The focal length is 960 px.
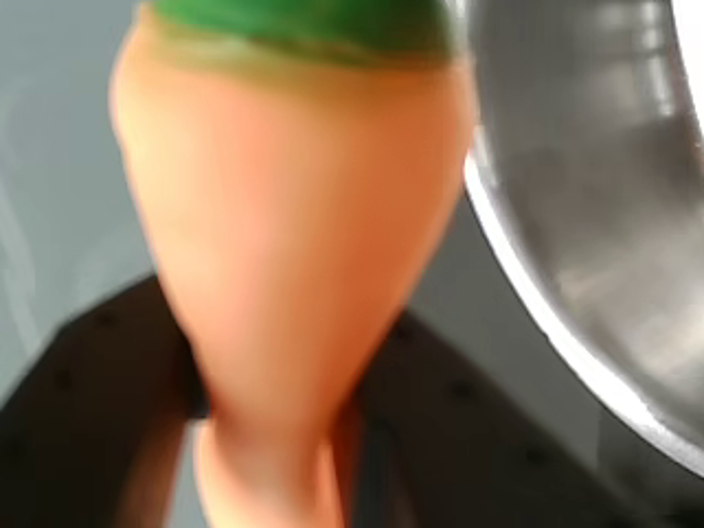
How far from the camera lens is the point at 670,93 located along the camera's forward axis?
0.323 meters

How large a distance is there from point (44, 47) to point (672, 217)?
313 mm

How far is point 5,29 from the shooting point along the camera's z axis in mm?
438

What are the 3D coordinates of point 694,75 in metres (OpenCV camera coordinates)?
(0.124, -0.070, 0.319)

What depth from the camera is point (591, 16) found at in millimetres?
308

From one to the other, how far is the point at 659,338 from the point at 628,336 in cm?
1.2

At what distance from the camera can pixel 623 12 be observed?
31.2cm

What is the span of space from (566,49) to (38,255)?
0.305 metres

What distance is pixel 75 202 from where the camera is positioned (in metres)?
0.487

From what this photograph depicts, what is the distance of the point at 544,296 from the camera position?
0.307 meters

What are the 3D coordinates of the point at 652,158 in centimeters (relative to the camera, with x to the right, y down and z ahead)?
(10.7, -3.9, 32.4)

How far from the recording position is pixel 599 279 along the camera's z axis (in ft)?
1.027

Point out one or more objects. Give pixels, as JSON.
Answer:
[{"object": "carrot", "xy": [297, 228]}]

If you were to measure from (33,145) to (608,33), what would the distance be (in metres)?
0.295

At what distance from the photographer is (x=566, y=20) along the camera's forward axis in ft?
1.001
